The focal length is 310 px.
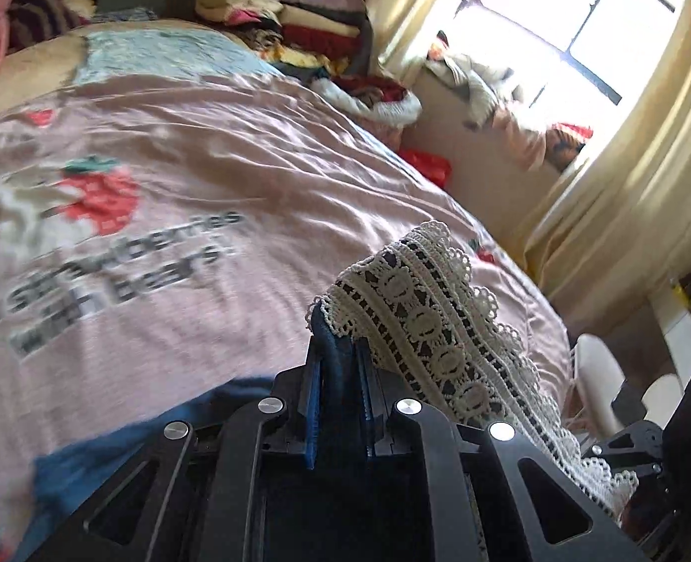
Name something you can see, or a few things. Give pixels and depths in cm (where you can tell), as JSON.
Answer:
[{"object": "pink bedsheet", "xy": [192, 167], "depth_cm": 26.0}, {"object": "window", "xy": [566, 18]}, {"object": "white lace hem", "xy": [422, 312]}, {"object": "white chair", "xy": [596, 382]}]

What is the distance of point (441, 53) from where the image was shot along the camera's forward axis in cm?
139.6

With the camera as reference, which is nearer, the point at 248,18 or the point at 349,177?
the point at 349,177

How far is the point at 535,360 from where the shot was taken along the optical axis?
321 mm

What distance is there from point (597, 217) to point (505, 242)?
1.719 feet

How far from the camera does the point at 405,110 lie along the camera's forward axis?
129.2 cm

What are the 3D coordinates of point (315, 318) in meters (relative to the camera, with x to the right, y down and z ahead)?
(-0.011, 0.014, 0.114)

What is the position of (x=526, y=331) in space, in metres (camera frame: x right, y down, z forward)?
(0.237, 0.067, 0.349)

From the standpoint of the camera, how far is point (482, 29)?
4.409 feet

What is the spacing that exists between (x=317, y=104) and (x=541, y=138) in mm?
1272

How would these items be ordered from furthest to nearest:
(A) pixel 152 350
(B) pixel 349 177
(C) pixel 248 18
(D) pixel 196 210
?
(C) pixel 248 18 > (B) pixel 349 177 > (D) pixel 196 210 > (A) pixel 152 350

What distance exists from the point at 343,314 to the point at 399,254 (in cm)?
3.1

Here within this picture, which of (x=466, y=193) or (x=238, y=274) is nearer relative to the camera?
(x=238, y=274)

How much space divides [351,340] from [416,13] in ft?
6.047

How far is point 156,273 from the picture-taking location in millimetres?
179

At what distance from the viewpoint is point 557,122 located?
3.863 ft

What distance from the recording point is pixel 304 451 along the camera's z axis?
0.206ft

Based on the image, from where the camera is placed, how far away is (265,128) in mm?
378
